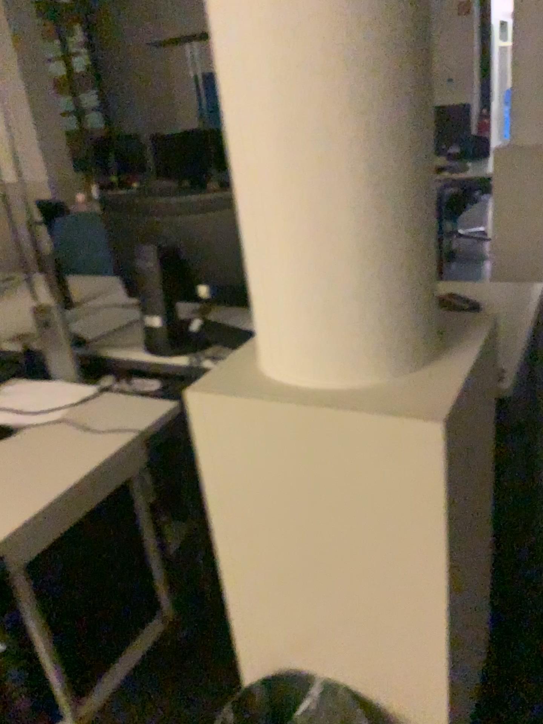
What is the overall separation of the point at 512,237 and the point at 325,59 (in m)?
3.24

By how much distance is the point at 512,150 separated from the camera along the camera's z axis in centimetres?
364

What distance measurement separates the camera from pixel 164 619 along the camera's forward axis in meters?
1.64

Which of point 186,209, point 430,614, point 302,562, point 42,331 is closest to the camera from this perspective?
point 430,614

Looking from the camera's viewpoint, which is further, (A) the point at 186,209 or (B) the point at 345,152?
(A) the point at 186,209

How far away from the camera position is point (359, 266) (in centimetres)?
96

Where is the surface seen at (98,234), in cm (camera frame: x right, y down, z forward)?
(-80, -56, 286)

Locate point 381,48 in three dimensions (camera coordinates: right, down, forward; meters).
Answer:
(0.16, -0.43, 0.85)

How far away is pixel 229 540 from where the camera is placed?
4.00 ft

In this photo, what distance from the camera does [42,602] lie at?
4.33 ft

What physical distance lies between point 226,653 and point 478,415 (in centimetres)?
104

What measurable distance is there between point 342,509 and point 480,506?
1.48 ft

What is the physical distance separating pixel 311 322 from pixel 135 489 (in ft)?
2.57

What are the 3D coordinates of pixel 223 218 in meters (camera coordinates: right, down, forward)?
(-0.13, -0.38, 1.72)

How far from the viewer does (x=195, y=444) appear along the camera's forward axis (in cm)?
117

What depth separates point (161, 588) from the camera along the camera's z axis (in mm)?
1635

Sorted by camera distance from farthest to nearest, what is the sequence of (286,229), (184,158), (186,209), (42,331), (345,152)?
(184,158)
(42,331)
(186,209)
(286,229)
(345,152)

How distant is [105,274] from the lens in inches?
114

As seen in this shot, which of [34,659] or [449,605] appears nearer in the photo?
[449,605]

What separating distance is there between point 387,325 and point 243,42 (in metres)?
0.48

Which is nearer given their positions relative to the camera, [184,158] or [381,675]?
[381,675]

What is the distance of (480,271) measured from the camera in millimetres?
3934

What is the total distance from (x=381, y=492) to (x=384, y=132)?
1.84 feet
